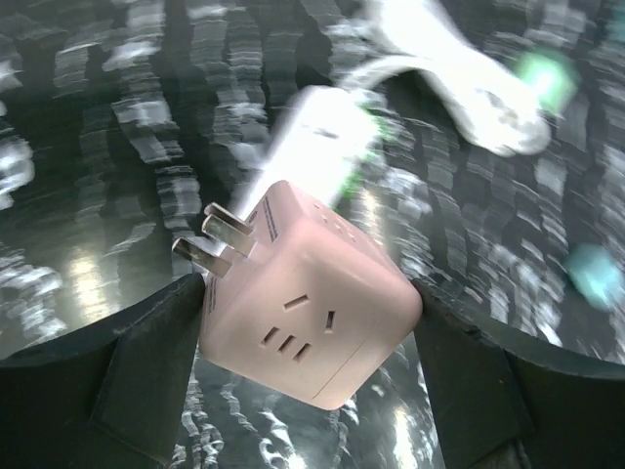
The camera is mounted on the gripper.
Q1. Which is the more faraway one, the surface at (525, 214) or the pink cube plug at (308, 312)?
A1. surface at (525, 214)

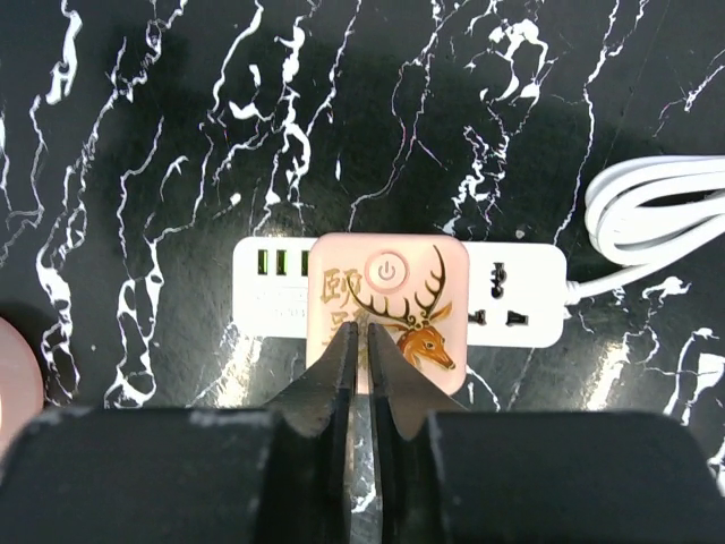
Q2. Which is the more faraway one, the pink cube plug at (391, 283) or the surface at (679, 90)?
A2. surface at (679, 90)

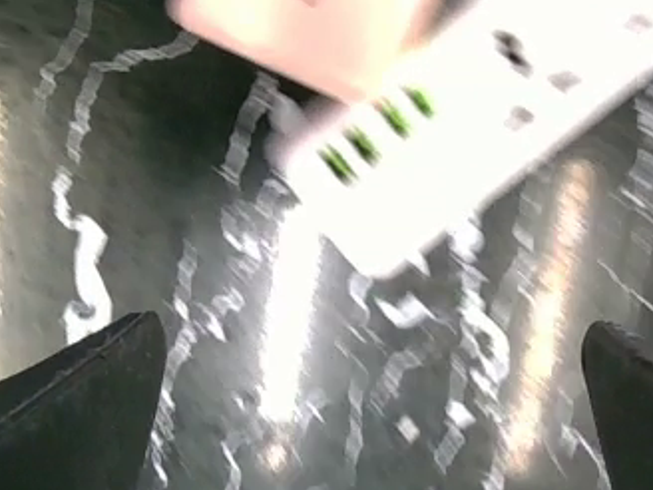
Q3. Which is the more faraway one, the surface at (227, 387) or the surface at (566, 50)?
A3. surface at (227, 387)

